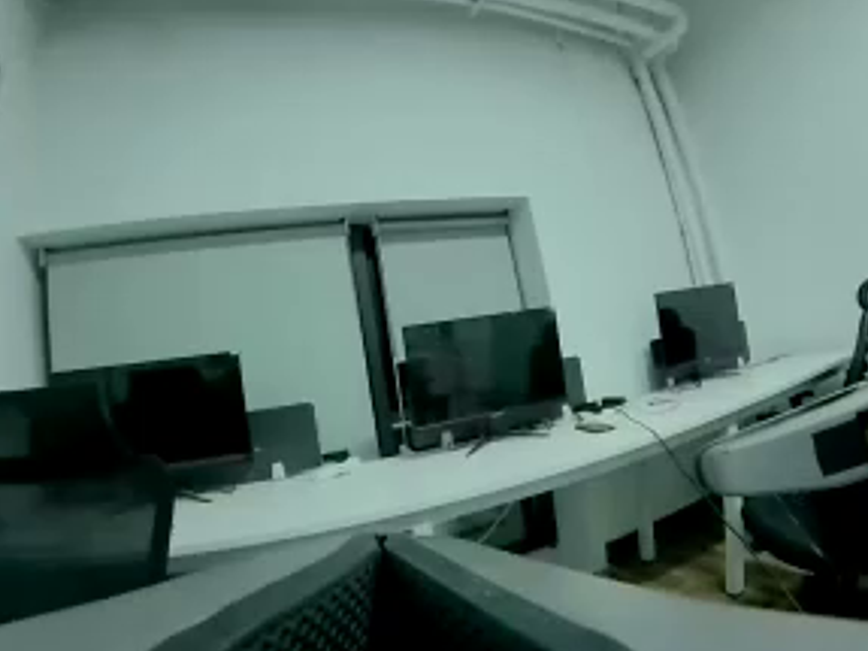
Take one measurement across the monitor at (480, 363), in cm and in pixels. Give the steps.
Actual span ≈ 40.5 cm
Edge pixels: (475, 320), (489, 422)
Span in the image = √((489 - 475)² + (422 - 320)²) = 103 px
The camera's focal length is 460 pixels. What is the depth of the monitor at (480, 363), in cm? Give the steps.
Depth = focal length · actual span / span in the image = 460 · 40.5 / 103 = 180.9 cm
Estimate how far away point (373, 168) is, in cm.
206.6
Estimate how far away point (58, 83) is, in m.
1.756
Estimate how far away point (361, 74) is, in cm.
215.2
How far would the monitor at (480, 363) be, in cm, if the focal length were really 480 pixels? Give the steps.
Depth = focal length · actual span / span in the image = 480 · 40.5 / 103 = 188.7 cm
